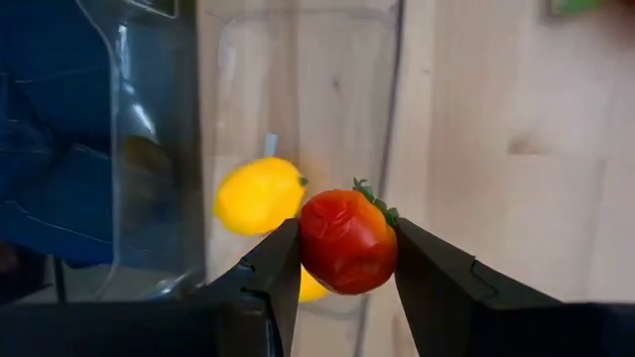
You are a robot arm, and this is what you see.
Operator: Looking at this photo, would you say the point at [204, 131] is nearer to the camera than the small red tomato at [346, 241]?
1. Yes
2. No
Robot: 2
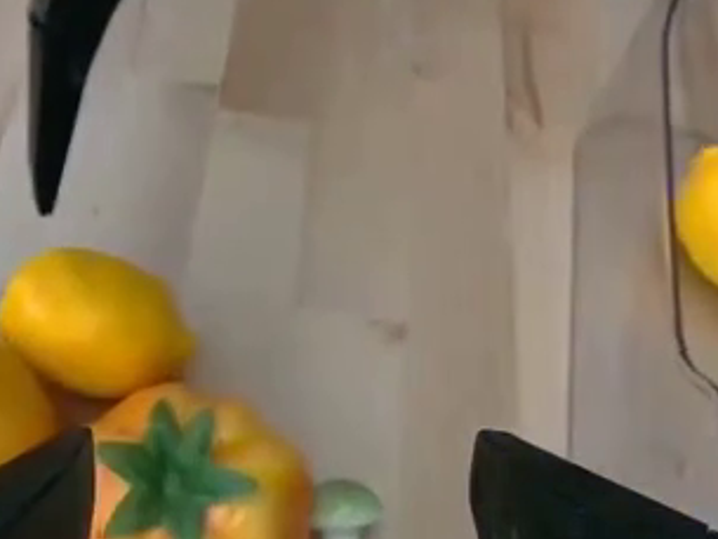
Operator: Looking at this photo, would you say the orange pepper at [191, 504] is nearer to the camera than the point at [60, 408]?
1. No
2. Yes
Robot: 2
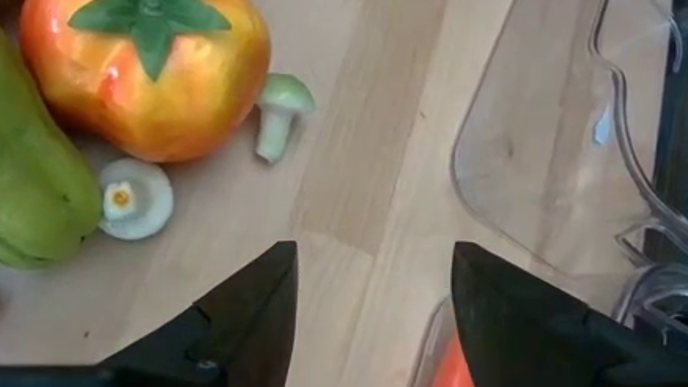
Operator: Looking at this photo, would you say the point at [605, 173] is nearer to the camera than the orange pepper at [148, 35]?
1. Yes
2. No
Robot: 2
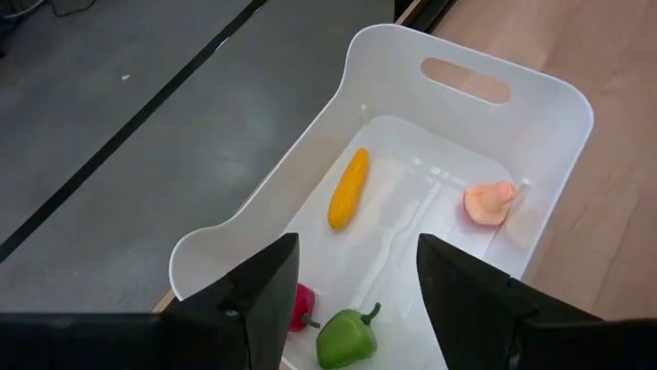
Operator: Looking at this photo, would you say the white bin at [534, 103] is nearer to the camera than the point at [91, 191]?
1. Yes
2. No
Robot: 1
